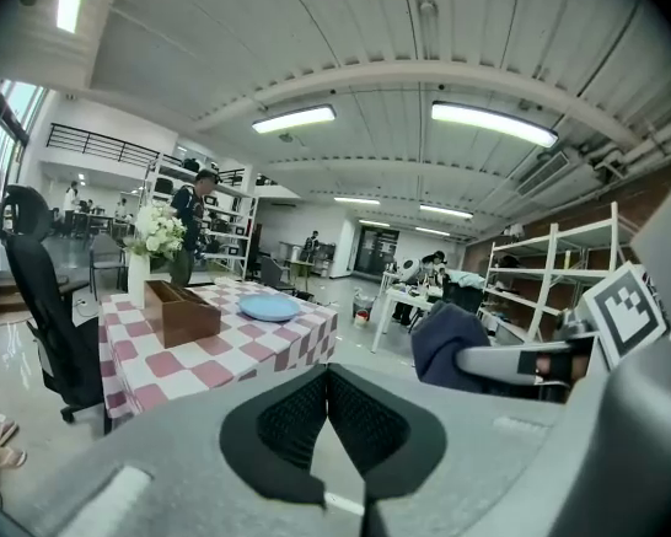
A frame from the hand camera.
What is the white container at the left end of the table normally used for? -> It is a vase, normally used for holding flowers.
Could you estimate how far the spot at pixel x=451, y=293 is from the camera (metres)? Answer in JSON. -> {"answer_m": 2.1}
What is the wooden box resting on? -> It is resting on a table covered with a checked tablecloth.
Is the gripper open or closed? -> The gripper looks closed, with the tips of its two black fingers meeting.
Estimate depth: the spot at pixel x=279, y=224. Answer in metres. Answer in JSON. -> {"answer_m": 5.8}
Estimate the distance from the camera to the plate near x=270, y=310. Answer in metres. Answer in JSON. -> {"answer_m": 0.7}
